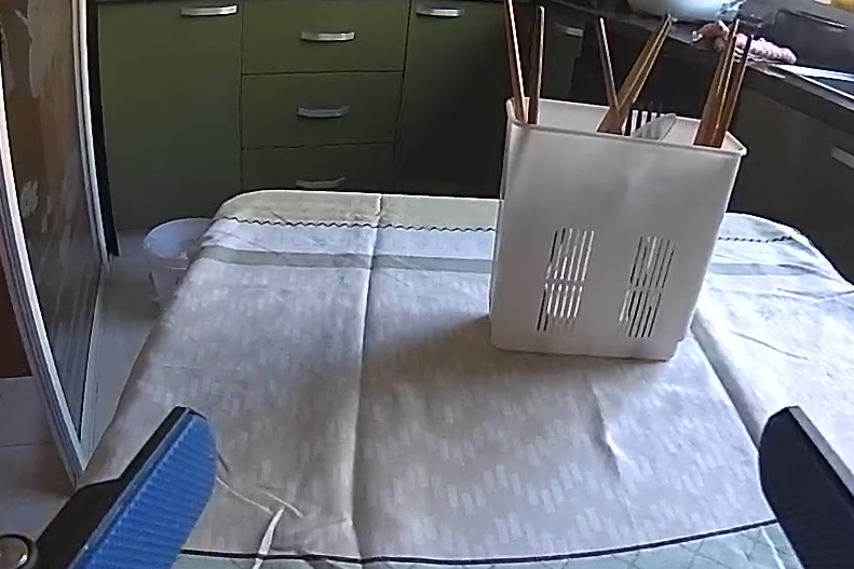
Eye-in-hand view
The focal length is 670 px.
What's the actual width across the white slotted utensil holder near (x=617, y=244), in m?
0.138 m

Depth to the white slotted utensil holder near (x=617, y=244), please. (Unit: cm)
40.3 cm

